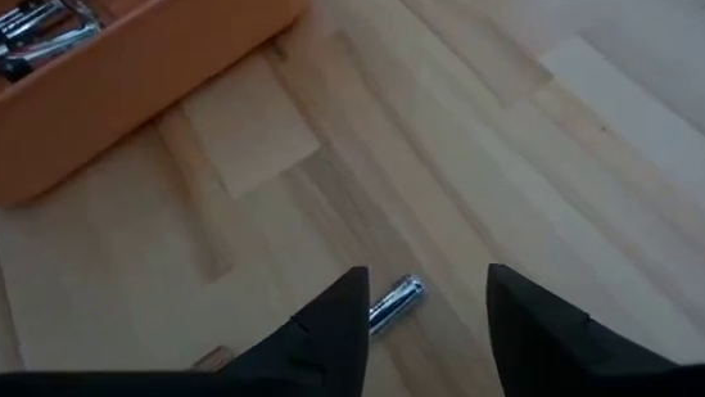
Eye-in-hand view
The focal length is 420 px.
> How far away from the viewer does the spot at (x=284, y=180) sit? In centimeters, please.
17.0 cm
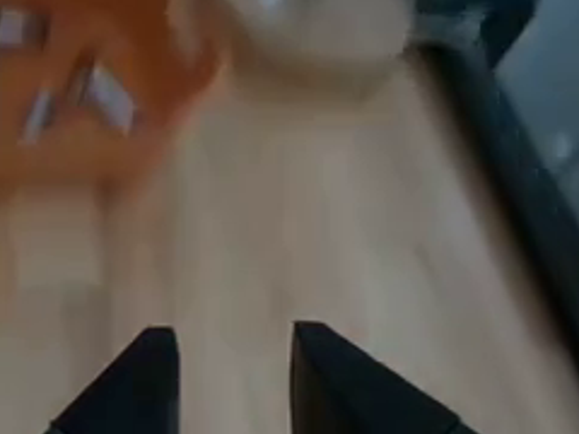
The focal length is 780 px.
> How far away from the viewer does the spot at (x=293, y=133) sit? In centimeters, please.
48.4 cm
